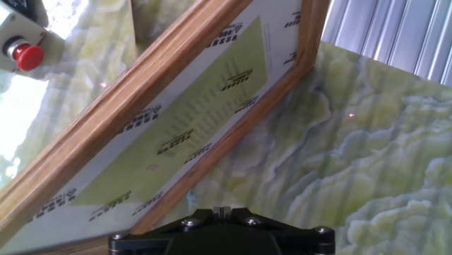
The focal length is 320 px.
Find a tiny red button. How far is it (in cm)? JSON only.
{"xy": [29, 54], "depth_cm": 37.2}
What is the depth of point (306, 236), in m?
0.119
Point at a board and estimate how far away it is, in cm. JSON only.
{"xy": [111, 173], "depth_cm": 24.1}
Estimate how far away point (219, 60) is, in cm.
23.7
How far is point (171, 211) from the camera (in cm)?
41.9
